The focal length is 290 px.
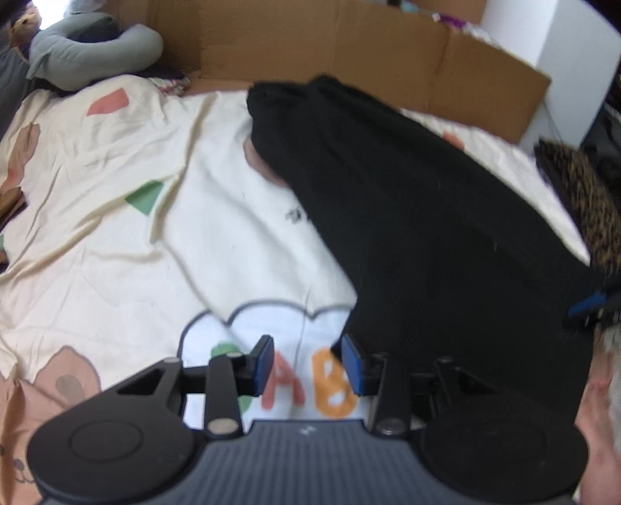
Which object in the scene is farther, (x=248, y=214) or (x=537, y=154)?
(x=537, y=154)

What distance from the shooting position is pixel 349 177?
23.9cm

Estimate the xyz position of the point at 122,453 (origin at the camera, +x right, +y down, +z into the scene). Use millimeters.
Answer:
(-39, 39, 41)

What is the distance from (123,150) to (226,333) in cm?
26.9

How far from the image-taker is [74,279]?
0.595 feet

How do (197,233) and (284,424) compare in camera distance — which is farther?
(197,233)

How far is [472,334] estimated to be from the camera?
191 millimetres

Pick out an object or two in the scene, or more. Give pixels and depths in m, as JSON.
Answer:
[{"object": "patterned bedsheet", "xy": [97, 233], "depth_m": 0.207}]

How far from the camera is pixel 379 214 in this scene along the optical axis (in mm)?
224

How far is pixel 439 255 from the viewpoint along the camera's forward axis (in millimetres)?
222

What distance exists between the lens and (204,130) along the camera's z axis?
31.2 cm

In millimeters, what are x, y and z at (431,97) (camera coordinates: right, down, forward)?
(250, -356, 462)

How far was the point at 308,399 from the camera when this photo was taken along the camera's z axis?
15.9 centimetres

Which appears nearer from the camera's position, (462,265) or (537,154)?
(462,265)

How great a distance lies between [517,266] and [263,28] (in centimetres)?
58.9

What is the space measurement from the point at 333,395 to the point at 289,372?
0.100ft

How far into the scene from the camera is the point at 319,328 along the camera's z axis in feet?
0.625

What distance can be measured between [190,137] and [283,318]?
0.249 meters
